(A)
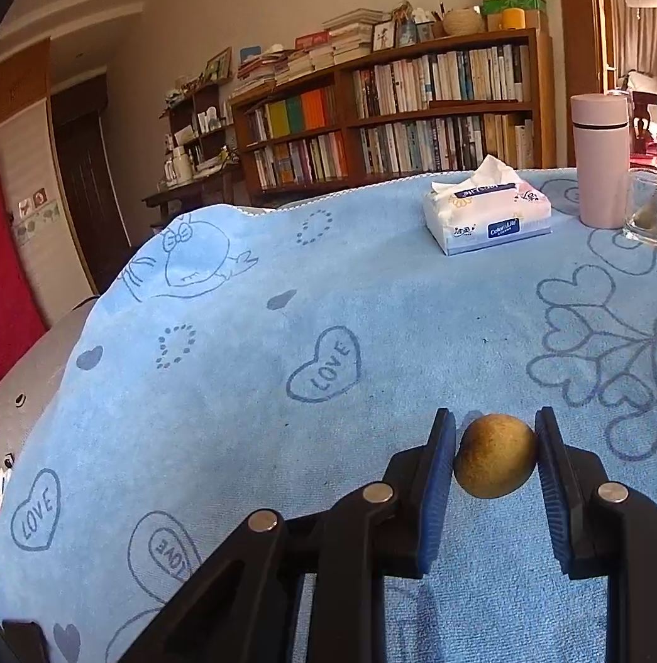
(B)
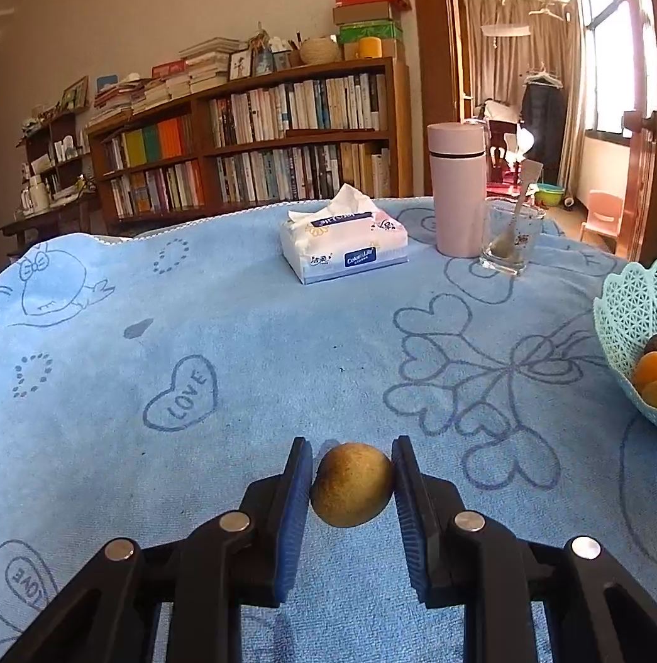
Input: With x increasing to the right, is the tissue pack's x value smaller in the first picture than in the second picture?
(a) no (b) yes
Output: a
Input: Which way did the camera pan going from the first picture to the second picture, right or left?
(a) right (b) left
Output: a
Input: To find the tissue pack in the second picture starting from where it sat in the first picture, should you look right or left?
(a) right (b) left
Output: b
